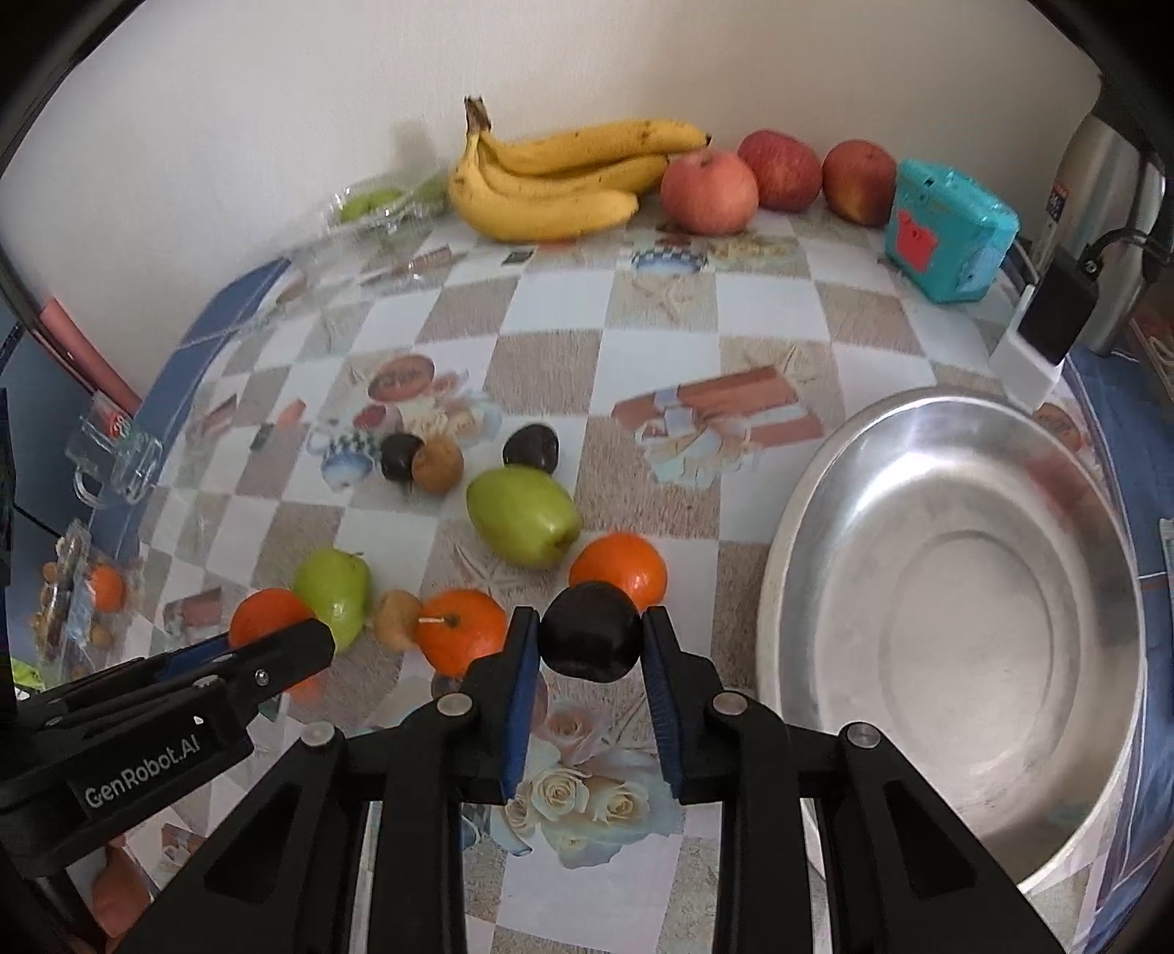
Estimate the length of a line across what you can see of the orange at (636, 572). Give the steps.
Physical size ≈ 3.3 cm
Edge pixels: (582, 551), (667, 584)
Size in the image = sqrt((667 - 582)^2 + (584 - 551)^2) = 91 px
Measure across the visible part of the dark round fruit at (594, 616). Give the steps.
Physical size ≈ 2.7 cm
Edge pixels: (581, 678), (602, 582)
Size in the image = sqrt((602 - 581)^2 + (678 - 582)^2) = 98 px
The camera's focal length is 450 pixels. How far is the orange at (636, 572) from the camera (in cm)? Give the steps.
Distance = focal length * physical size / size in the image = 450 * 3.3 / 91 = 16.3 cm
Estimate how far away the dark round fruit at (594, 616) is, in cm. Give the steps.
Distance = focal length * physical size / size in the image = 450 * 2.7 / 98 = 12.4 cm
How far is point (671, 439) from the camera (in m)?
0.209
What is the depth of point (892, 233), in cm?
22.7
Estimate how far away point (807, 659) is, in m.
0.150
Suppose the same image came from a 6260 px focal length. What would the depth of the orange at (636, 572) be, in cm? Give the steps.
Distance = focal length * physical size / size in the image = 6260 * 3.3 / 91 = 227.0 cm
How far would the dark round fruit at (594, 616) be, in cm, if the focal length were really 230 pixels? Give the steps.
Distance = focal length * physical size / size in the image = 230 * 2.7 / 98 = 6.3 cm
